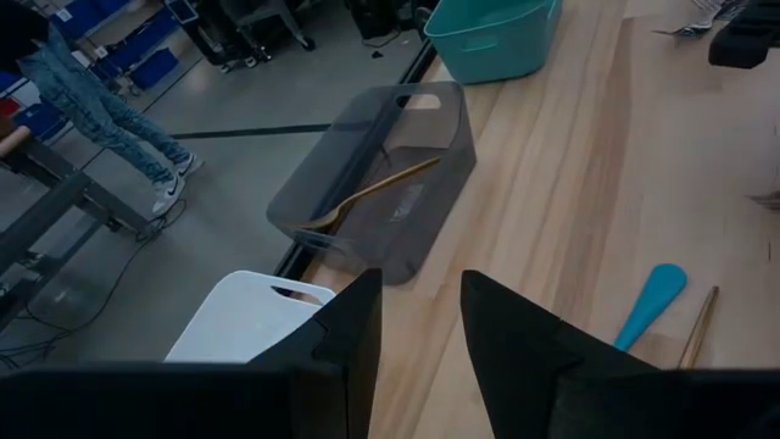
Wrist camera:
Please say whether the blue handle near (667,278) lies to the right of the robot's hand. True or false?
True
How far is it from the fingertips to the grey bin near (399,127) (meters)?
My estimate: 0.395 m.
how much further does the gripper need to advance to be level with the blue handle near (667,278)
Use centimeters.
I'd say 13.8 cm.
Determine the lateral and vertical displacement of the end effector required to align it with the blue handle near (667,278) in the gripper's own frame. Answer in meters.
Shift 0.174 m to the right and 0.069 m down.
